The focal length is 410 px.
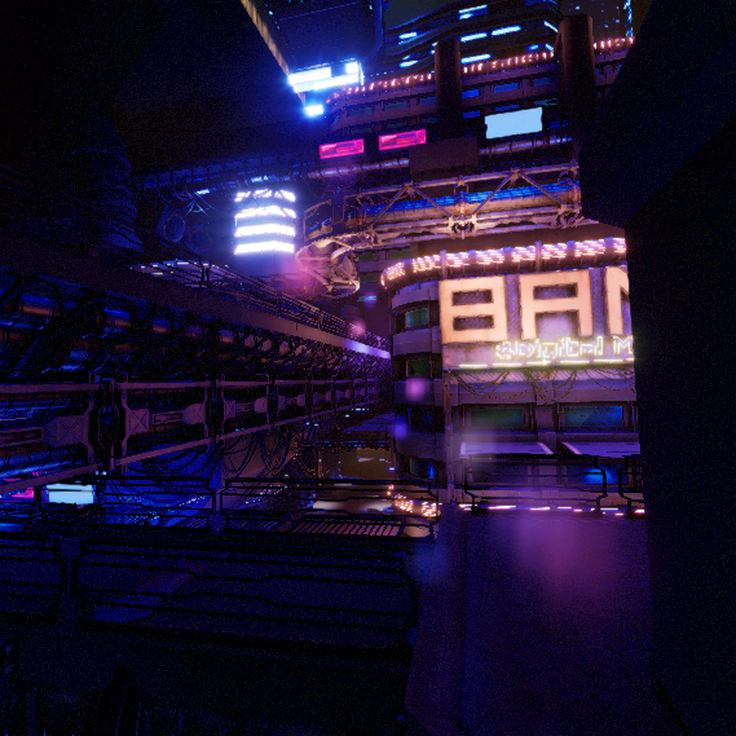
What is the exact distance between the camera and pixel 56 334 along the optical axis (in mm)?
9802

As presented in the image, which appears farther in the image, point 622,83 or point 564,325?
point 564,325

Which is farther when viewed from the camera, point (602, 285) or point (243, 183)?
point (243, 183)

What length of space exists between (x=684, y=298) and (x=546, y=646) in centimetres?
387

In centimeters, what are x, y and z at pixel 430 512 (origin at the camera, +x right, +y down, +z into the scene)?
(342, 780, 2266)

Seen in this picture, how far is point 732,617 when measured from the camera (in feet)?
8.63

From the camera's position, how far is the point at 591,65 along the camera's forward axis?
44.7m

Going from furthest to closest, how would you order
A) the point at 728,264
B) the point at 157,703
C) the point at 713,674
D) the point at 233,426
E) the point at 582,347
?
the point at 582,347
the point at 233,426
the point at 157,703
the point at 713,674
the point at 728,264

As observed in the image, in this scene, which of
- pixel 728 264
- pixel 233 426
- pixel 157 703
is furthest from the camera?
pixel 233 426

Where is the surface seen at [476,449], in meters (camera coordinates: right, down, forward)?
(5.24, 3.85, 19.79)

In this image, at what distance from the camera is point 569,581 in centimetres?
587

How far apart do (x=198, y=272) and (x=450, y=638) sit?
175ft

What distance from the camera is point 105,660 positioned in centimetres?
591

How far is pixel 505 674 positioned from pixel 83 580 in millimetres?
7879

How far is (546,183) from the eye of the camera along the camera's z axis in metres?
24.0

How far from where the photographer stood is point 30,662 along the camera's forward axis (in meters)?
6.21

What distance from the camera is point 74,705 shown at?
6.48 meters

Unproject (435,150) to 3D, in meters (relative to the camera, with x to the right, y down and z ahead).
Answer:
(4.21, -13.55, 25.10)

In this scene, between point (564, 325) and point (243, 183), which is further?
point (243, 183)

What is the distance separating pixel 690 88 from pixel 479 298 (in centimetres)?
2005

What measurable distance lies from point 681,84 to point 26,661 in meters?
9.72

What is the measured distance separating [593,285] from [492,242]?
7528 mm

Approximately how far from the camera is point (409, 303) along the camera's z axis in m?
24.4
